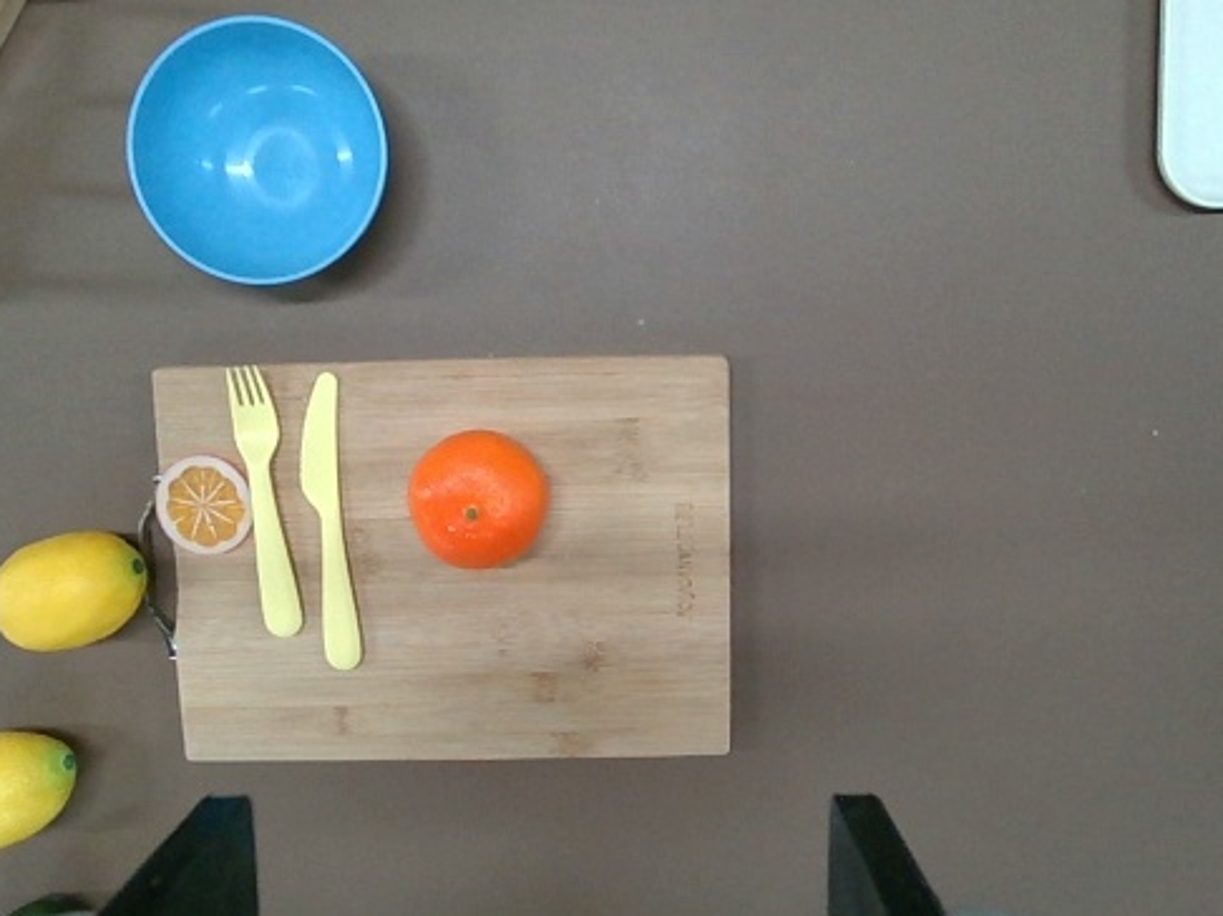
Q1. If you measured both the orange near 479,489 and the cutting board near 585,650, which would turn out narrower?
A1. The orange

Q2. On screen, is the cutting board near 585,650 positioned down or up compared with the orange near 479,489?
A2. Down

